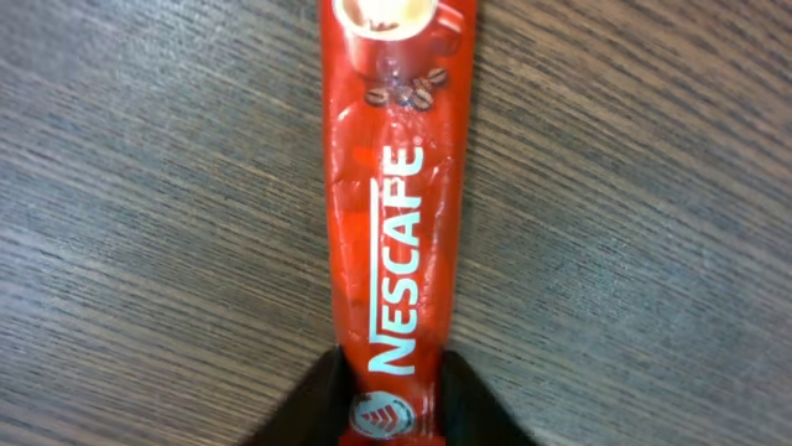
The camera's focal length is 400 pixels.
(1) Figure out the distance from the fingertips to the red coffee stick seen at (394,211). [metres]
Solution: 0.042 m
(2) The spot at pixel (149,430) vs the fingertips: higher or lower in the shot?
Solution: lower
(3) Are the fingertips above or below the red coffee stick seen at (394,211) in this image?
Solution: below
